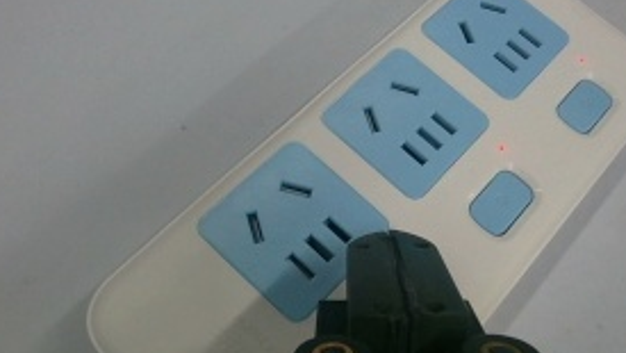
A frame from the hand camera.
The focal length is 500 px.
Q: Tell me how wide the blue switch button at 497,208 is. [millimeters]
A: 11 millimeters
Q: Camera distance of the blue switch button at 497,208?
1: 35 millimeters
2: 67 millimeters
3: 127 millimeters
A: 3
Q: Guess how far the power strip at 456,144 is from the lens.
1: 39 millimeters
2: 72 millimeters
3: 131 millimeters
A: 3
